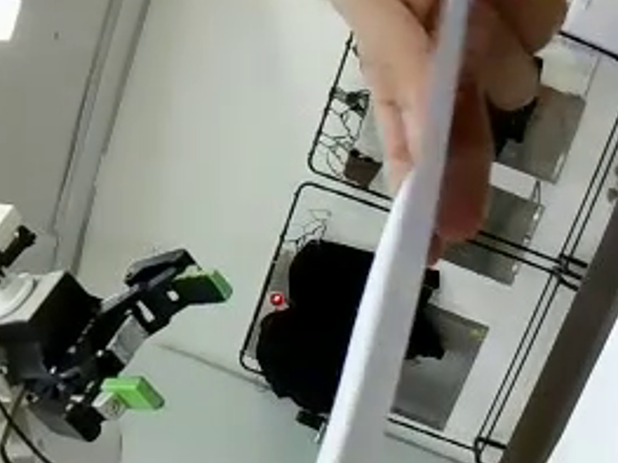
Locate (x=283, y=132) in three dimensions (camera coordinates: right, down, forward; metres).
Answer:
(-0.135, -0.533, 4.523)

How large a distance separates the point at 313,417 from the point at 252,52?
2109 mm

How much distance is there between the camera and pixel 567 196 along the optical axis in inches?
174.01

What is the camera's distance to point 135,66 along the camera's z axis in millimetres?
4560

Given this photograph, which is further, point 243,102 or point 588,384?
point 243,102

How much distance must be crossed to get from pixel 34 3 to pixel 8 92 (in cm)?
40.0

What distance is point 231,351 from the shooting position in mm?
4812

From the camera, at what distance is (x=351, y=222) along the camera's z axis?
4572mm

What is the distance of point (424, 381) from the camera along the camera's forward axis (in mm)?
4859

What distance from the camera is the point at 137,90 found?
4577mm

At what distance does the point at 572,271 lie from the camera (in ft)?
14.63

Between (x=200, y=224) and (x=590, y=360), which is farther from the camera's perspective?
(x=200, y=224)

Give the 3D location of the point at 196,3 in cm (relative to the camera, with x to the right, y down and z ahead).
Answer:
(-59.7, -125.3, 447.1)

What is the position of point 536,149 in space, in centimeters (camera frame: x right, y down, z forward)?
(121.2, -45.4, 438.6)

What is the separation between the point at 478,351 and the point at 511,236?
0.73m

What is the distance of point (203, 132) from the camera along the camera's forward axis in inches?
180.12

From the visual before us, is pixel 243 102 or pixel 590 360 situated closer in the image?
pixel 590 360

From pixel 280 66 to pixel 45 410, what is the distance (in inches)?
160.63

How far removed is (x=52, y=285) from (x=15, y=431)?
0.369ft

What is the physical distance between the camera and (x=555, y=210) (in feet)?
14.57

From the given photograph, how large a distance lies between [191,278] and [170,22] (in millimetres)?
4178
